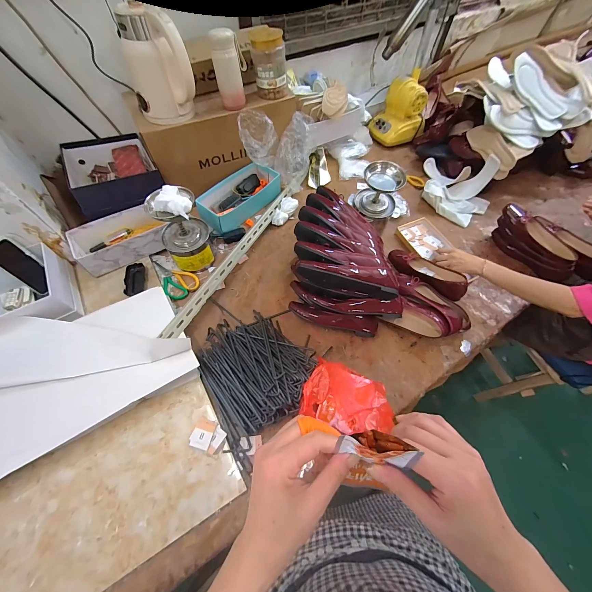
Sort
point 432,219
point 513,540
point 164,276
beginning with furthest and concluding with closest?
point 432,219 > point 164,276 > point 513,540

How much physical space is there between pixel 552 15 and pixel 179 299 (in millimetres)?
2587

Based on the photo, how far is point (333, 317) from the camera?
0.782 meters

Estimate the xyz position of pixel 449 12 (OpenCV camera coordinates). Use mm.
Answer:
(678, -1256, 1180)

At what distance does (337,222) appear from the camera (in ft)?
2.144

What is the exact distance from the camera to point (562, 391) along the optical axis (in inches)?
51.35

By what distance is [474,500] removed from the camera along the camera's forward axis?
196mm

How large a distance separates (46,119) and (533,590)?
1351mm

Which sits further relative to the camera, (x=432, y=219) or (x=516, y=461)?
(x=516, y=461)

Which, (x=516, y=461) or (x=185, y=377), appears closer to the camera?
(x=185, y=377)

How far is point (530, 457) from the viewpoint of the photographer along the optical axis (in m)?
1.268

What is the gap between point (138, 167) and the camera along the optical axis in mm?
890

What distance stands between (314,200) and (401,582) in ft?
2.285

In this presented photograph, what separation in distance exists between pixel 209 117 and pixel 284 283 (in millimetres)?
562

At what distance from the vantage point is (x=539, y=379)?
3.467 feet

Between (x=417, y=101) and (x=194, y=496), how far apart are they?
1.545 metres

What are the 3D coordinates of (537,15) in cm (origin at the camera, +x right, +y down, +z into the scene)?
(138.1, -160.6, 152.8)

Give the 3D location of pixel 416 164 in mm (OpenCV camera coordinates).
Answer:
(535, -584, 1188)

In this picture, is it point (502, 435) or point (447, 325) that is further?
point (502, 435)

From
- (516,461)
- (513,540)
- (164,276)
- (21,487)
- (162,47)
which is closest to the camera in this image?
(513,540)

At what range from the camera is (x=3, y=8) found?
60.8cm

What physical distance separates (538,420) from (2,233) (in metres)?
2.169

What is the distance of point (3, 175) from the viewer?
0.618 m
